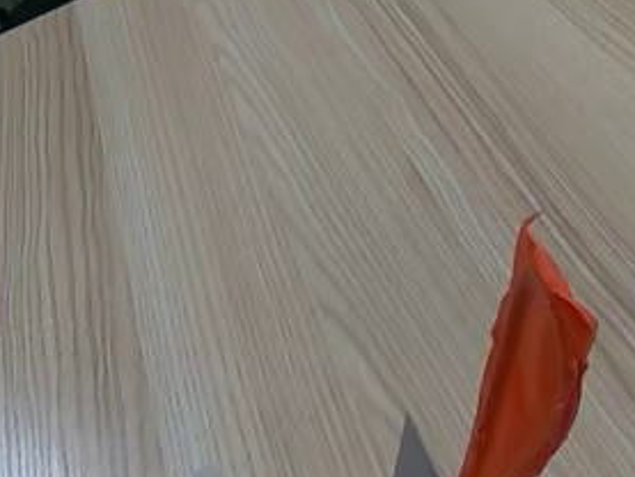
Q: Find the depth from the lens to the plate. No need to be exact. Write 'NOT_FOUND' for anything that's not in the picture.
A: NOT_FOUND
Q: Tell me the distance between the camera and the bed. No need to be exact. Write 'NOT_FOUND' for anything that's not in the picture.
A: NOT_FOUND
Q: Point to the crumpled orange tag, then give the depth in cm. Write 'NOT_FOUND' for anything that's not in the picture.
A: x=523, y=386, 11 cm
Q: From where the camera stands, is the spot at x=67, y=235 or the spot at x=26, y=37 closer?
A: Closer: the spot at x=67, y=235
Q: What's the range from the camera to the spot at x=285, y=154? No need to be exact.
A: Somewhere near 46 cm.
